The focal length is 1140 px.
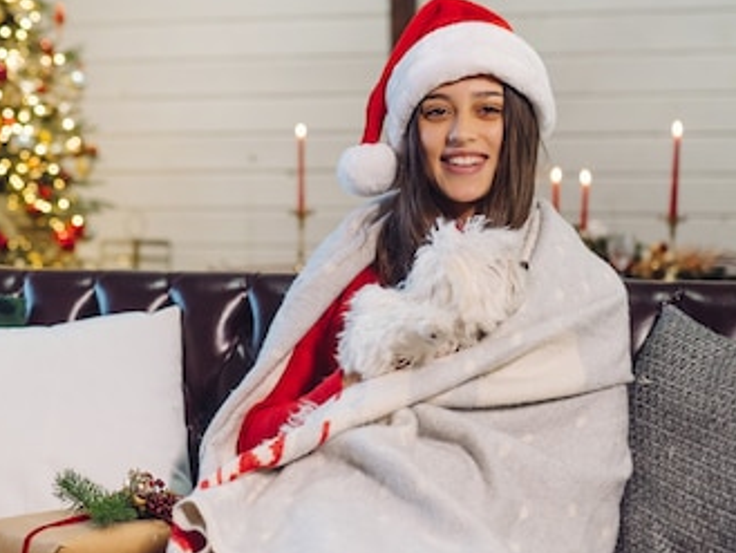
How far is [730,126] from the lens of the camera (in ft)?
12.7

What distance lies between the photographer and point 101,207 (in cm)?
430

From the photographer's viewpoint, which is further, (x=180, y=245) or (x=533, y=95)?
(x=180, y=245)

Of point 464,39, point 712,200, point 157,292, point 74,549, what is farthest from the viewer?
point 712,200

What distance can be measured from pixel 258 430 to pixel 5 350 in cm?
45

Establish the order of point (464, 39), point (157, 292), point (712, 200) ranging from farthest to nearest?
point (712, 200) > point (157, 292) > point (464, 39)

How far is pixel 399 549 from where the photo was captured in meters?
1.34

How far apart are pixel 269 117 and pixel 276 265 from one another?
0.55 meters

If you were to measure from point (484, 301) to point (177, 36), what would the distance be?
3.01 metres

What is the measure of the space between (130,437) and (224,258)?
8.40 feet

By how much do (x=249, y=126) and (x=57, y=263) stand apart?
855 millimetres

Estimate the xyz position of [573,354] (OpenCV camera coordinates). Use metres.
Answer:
(0.28, 0.10, 1.54)

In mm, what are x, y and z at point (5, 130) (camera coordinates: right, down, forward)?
(-1253, -503, 3916)

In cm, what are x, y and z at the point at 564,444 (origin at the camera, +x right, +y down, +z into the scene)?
(26, 22, 151)

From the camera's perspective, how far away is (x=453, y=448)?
4.89 ft

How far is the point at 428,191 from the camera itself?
174 centimetres

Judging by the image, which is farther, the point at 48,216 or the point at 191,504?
the point at 48,216

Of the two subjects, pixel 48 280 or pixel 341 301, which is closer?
pixel 341 301

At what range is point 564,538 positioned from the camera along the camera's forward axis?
1.45 metres

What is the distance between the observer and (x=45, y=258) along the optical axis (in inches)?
158

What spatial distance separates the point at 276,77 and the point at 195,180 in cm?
50

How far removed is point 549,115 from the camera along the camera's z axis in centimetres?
179

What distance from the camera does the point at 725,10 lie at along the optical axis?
12.6ft
